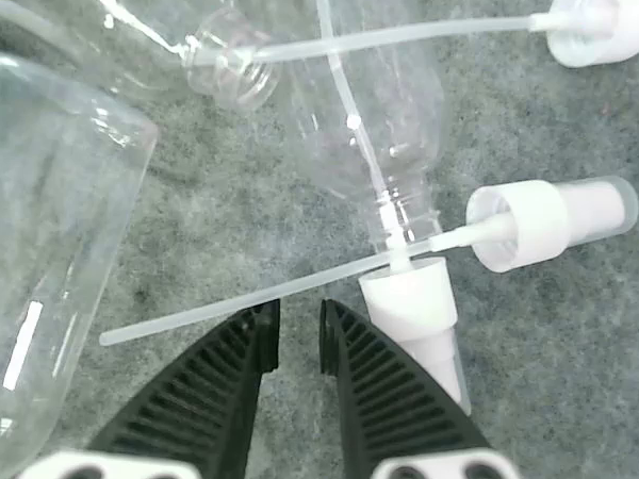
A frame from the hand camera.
If you stretched a string from the point at (18,368) straight to the point at (123,49), how long would it be? Reply in plain English.
=> About 10.3 centimeters, straight-line.
If you stretched a string from the point at (460,130) straight to the point at (491,462), how long would it be? Reply in plain English.
=> About 10.9 centimeters, straight-line.
If you stretched a string from the point at (513,135) straight to the point at (120,218), how long would it be? Reply in plain English.
=> About 12.8 centimeters, straight-line.
How far away does the point at (513,135) sit from the point where this was shot? Reply in plain English.
=> Roughly 15.6 centimeters from the viewpoint.
How far off is the point at (491,462) from whoever took this picture? Reply in plain English.
=> Looks like 7.6 centimeters.
If I'm looking through this camera, how far away is the point at (120,218)? Reply in plain English.
=> About 14.8 centimeters from the camera.
Guess how far the point at (460,130) is from the lens. Reply in plain English.
=> Depth: 15.6 centimeters.
